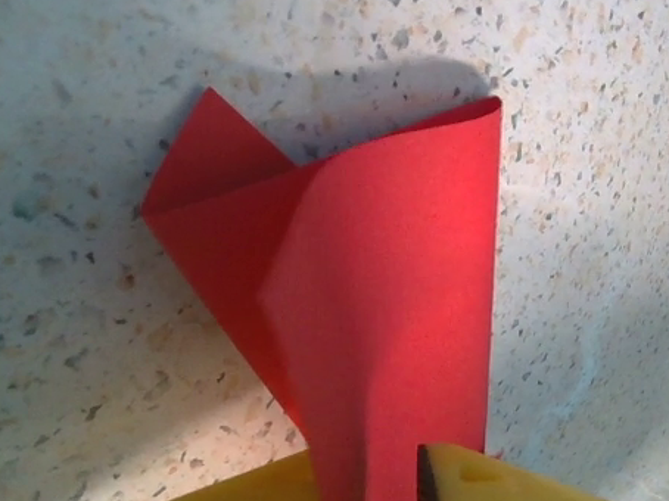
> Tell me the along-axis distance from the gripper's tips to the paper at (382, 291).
3.0 cm
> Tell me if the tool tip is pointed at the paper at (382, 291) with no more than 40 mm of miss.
yes
